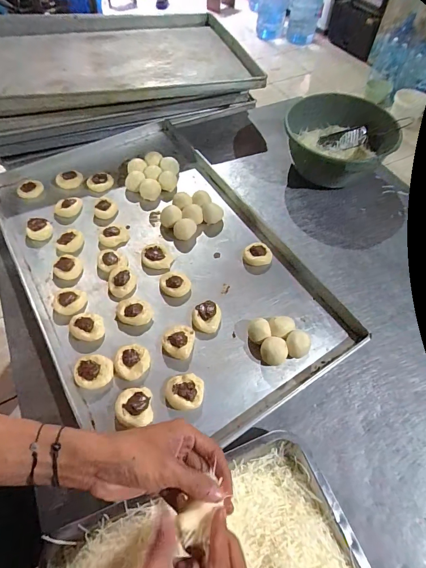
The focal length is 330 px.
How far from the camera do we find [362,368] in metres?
0.54

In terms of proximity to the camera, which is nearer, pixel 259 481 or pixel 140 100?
pixel 259 481

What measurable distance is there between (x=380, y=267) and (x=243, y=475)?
0.46 meters

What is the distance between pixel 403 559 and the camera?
401mm

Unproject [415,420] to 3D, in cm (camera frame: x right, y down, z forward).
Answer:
(30.5, 20.5, 49.4)

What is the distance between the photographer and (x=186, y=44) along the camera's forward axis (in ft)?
3.29

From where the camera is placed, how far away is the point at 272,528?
0.39 meters

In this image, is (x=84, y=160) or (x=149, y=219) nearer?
(x=149, y=219)

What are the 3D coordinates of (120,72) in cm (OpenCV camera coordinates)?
(-23.5, -53.6, 83.0)

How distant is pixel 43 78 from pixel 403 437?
1040mm

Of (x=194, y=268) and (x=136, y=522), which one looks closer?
(x=136, y=522)

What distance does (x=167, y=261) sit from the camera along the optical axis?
0.64 meters

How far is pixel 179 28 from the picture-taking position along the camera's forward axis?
1080 mm

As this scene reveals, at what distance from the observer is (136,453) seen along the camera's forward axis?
30.8 cm

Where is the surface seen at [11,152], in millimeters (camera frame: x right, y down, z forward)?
(-486, -316, 790)

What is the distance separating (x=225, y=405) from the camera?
49.4cm

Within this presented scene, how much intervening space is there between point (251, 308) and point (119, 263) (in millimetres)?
262

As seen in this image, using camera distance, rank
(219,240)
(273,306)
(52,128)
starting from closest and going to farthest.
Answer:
(273,306) → (219,240) → (52,128)

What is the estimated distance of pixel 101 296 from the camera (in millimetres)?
601

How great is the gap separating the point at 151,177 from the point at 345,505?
69.7cm

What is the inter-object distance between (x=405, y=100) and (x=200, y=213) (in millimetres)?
2443

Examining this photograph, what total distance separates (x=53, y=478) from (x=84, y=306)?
1.025ft

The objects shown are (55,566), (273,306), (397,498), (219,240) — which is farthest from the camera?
(219,240)
